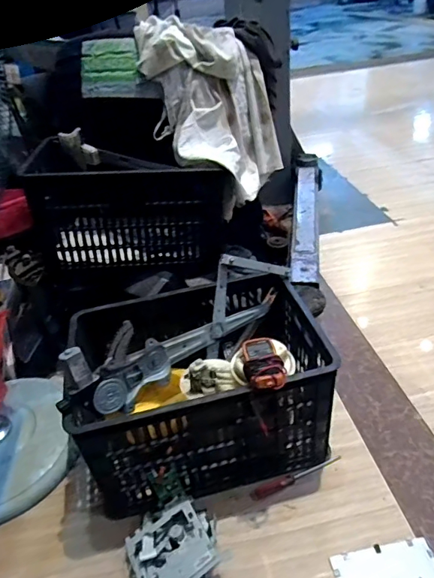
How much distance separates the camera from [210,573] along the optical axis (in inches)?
31.27

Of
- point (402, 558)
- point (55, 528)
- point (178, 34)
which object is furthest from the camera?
point (178, 34)

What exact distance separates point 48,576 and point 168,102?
1067mm

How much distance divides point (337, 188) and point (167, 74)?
1236 mm

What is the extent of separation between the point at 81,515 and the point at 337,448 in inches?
21.90

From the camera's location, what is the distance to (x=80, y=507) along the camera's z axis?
36.62 inches

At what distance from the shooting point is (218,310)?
0.962 meters

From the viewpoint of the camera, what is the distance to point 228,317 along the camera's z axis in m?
0.993

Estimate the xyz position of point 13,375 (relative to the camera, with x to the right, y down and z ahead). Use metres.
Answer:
(-0.566, 0.242, 1.252)

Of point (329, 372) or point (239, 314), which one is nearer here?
point (329, 372)

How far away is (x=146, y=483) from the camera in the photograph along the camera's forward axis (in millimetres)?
857

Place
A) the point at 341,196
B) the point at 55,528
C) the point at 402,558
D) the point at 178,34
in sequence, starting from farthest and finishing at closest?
the point at 341,196
the point at 178,34
the point at 55,528
the point at 402,558

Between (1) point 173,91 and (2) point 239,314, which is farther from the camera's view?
(1) point 173,91

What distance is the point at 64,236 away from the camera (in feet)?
3.738

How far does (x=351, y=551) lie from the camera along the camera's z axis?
808mm

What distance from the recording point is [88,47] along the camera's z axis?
1.155 meters

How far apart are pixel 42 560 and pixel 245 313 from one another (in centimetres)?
63.0

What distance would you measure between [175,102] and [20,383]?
823 mm

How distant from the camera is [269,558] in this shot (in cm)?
81.0

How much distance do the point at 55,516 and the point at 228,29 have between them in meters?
1.210

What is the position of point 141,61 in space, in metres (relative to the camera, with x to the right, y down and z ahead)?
(-0.181, -0.544, 1.078)

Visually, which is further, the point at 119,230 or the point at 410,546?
the point at 119,230

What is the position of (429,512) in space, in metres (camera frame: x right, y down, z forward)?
(0.404, 0.425, 0.856)
